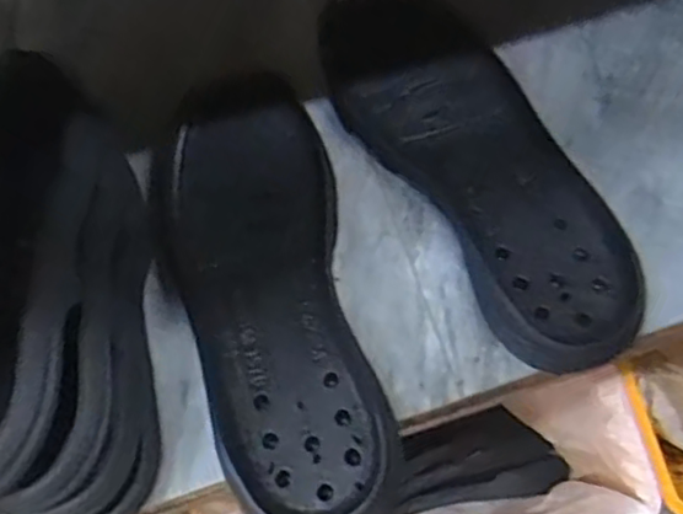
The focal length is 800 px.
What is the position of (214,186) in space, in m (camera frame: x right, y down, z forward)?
(-0.082, -0.046, 0.527)

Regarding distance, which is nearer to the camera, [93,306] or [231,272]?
[93,306]

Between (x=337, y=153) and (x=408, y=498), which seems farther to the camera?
(x=408, y=498)

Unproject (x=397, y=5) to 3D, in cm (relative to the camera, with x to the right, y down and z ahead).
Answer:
(3.9, -17.6, 56.3)

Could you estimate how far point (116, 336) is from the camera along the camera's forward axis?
1.400ft

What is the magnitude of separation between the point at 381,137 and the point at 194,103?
12.9 centimetres

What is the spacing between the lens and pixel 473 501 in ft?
3.61

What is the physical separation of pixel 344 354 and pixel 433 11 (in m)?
0.26

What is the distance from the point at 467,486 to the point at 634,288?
0.71 metres

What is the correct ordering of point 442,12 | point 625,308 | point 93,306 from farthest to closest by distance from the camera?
point 442,12
point 625,308
point 93,306

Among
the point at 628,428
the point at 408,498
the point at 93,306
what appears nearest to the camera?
the point at 93,306

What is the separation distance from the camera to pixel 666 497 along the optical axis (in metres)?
0.85

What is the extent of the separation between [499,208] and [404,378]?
0.390ft

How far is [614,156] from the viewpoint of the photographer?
51.5cm

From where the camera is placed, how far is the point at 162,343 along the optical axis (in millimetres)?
489

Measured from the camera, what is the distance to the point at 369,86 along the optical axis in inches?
21.15

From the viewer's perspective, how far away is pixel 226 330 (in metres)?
0.47

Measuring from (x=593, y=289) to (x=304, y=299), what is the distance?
0.17 metres

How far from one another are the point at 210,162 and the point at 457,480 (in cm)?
71.9

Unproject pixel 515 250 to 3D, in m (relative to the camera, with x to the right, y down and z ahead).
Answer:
(0.104, -0.004, 0.476)

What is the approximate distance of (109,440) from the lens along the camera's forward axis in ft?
1.32

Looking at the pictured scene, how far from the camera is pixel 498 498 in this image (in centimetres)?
110.5
